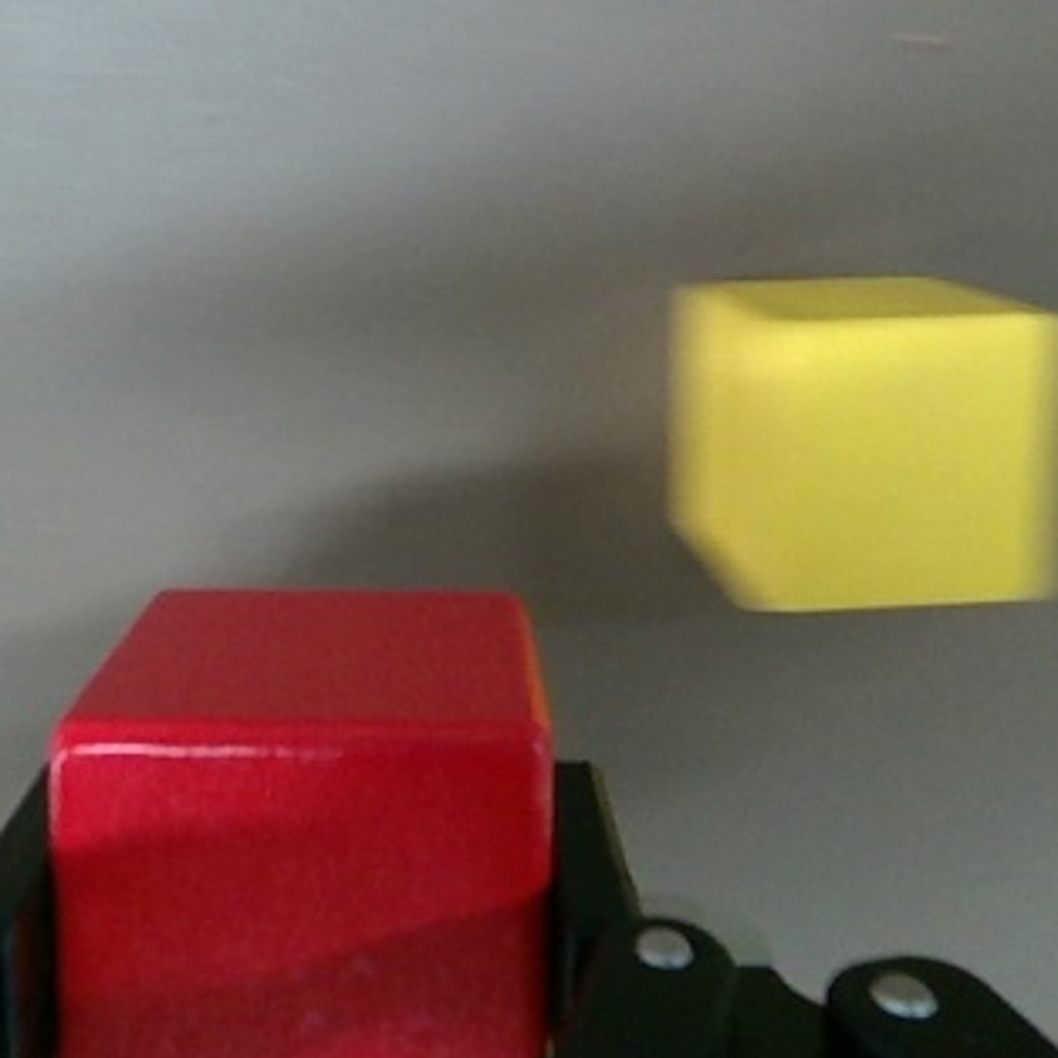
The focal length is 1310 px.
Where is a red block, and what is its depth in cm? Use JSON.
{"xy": [302, 779], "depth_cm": 12.5}
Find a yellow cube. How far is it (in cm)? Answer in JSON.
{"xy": [873, 424], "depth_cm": 21.1}
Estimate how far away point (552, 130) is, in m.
0.246
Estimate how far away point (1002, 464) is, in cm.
21.4
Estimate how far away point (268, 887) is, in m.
0.126
